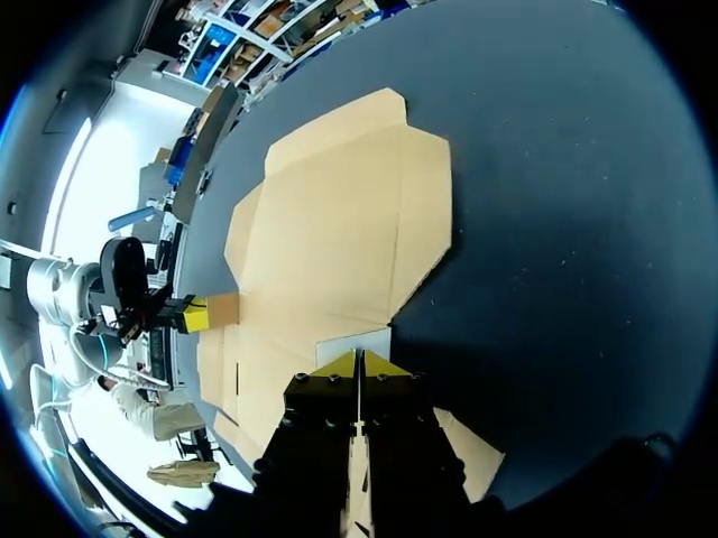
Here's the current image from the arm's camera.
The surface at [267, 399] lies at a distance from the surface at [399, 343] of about 15.4cm.
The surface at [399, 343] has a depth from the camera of 12.2cm.
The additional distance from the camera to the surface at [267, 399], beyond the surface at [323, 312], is 3.0cm.
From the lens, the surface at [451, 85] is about 12.5cm away.
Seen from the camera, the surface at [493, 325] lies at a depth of 9.5cm.
